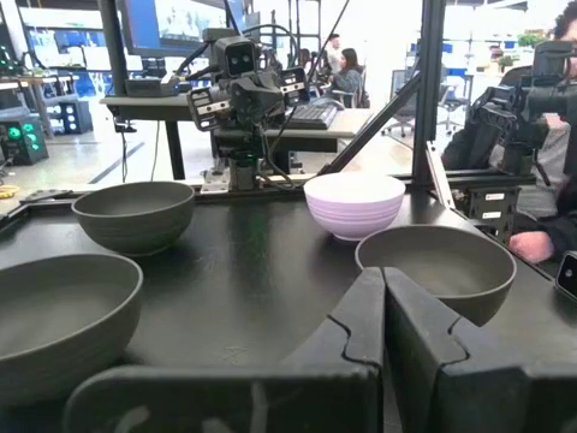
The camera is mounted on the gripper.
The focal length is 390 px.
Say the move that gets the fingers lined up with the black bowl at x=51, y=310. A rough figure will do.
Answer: Go 282 millimetres to the left and 142 millimetres down.
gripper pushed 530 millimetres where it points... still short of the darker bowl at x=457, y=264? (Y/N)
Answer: N
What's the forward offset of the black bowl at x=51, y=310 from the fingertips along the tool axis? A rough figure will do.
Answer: 205 millimetres along the approach axis.
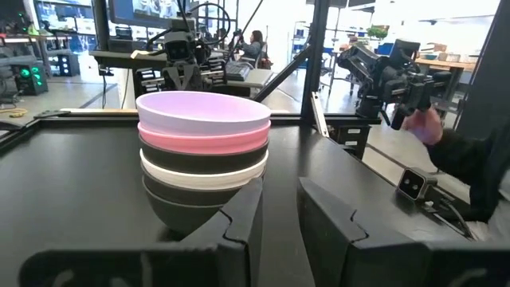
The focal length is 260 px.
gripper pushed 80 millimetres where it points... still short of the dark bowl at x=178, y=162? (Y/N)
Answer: Y
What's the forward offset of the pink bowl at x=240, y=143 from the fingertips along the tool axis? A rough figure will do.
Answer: 145 millimetres along the approach axis.
